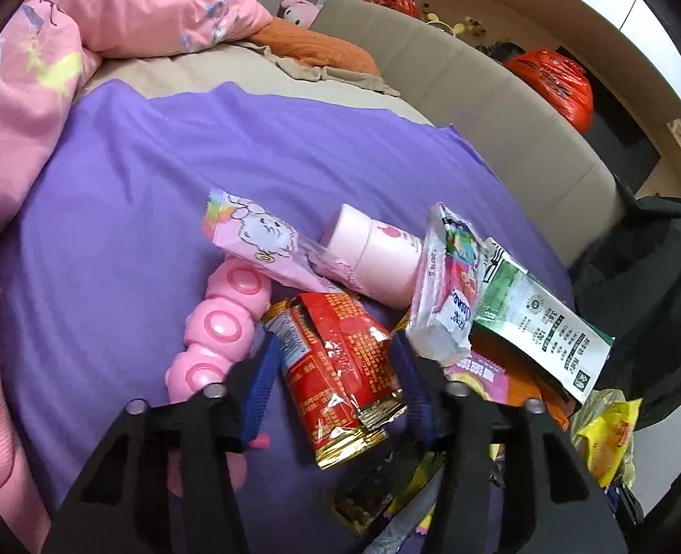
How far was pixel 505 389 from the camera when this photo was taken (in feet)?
0.487

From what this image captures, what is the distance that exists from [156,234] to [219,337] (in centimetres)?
7.8

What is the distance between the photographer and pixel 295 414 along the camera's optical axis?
0.118 meters

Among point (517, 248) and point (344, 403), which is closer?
point (344, 403)

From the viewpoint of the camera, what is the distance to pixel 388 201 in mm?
262

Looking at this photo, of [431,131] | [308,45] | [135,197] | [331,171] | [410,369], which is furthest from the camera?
[431,131]

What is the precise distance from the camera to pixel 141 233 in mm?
124

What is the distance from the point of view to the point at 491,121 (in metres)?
0.640

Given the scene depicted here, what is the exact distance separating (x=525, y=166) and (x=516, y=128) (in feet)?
0.395

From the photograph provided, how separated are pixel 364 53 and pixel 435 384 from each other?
0.874 m

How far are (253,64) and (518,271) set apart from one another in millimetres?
558

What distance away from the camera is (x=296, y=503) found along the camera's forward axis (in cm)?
8.8

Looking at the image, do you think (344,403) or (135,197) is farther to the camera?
(135,197)

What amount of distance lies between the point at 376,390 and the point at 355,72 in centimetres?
75.3

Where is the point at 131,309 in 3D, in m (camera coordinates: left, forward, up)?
(0.099, 0.101, -0.016)

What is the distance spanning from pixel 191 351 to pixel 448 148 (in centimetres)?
68.7

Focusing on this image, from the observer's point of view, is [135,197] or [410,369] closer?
[410,369]

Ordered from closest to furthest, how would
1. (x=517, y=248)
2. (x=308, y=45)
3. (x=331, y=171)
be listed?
(x=331, y=171), (x=517, y=248), (x=308, y=45)

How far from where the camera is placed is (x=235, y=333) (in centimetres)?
10.8

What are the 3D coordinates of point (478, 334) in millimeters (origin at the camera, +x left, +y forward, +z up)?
(-101, 178, -42)

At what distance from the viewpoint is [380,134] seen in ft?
1.302

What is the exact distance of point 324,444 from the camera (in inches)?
3.71

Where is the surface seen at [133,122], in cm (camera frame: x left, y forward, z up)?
(16.4, 14.3, 12.2)
